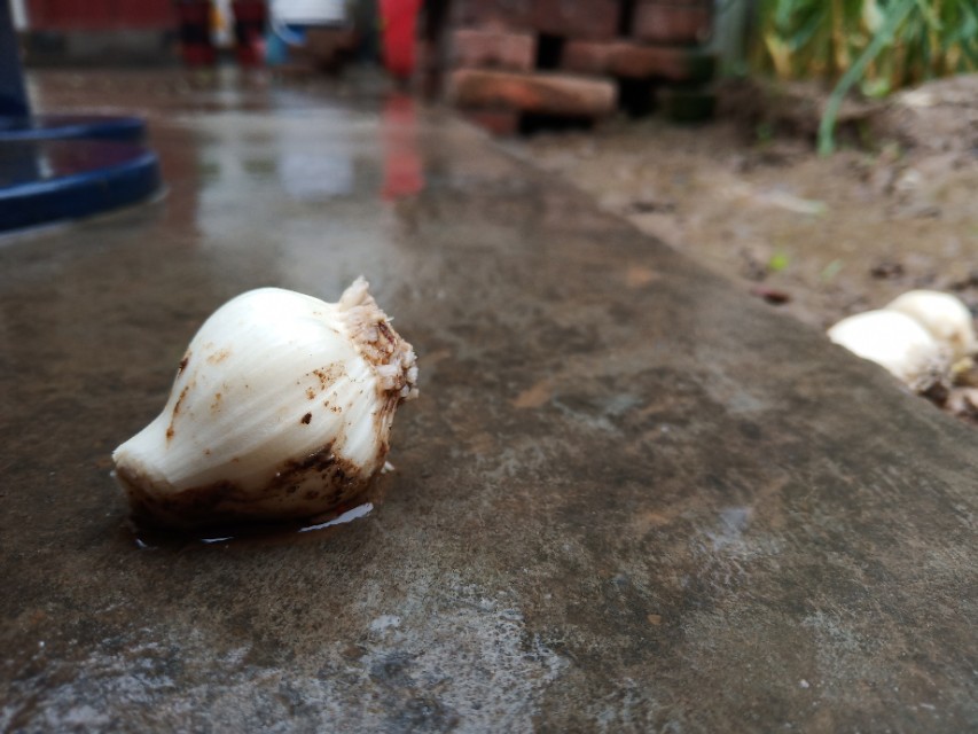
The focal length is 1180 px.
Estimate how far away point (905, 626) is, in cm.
38.6
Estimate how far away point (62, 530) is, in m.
0.41
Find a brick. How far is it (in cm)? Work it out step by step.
Position in the image: (532, 93)
Edges: (448, 86), (615, 99)
Span in the image = sqrt((615 - 448)^2 + (99 - 86)^2) = 168 px
Physical span ≈ 22.0 cm
Depth = focal length * physical span / span in the image = 1180 * 22.0 / 168 = 154.5 cm
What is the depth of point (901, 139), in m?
1.19
